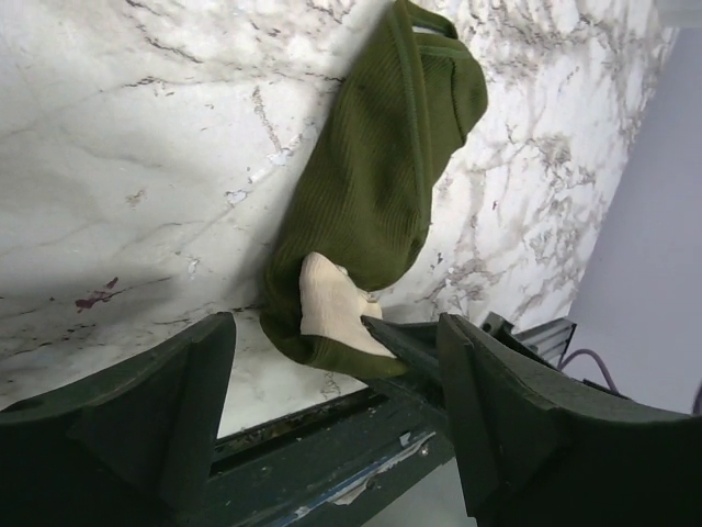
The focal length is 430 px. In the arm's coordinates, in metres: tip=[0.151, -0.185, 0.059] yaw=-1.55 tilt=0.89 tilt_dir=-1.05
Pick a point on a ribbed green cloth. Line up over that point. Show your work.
Ribbed green cloth: at (412, 96)
Spot straight below the gripper: (246, 273)
Gap right in the picture: about 0.074 m
Gap up in the picture: about 0.065 m
Picture right, in the arm's axes = (cos(yaw), sin(yaw)) = (cos(-1.55), sin(-1.55)) = (0.021, -1.000)
Picture up, in the arm's axes = (-sin(yaw), cos(yaw)) = (1.000, 0.021)
Move = gap right * picture right + gap up * picture up = 0.074 * (0.021, -1.000) + 0.065 * (1.000, 0.021) = (0.067, -0.073) m
Goal = tip + move = (0.151, -0.185) + (0.067, -0.073) = (0.218, -0.258) m
Length of the move = sqrt(0.067^2 + (-0.073)^2) = 0.099 m
Already lined up (within 0.02 m)? 0.099 >= 0.02, so no
